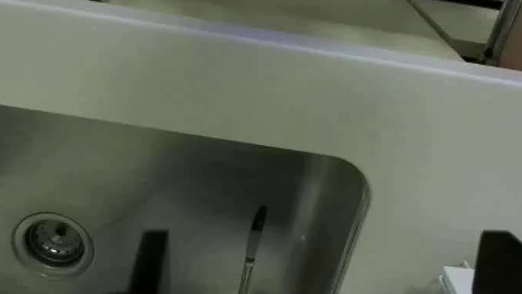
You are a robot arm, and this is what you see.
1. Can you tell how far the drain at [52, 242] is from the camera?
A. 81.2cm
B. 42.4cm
A
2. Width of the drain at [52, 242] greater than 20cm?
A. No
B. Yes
A
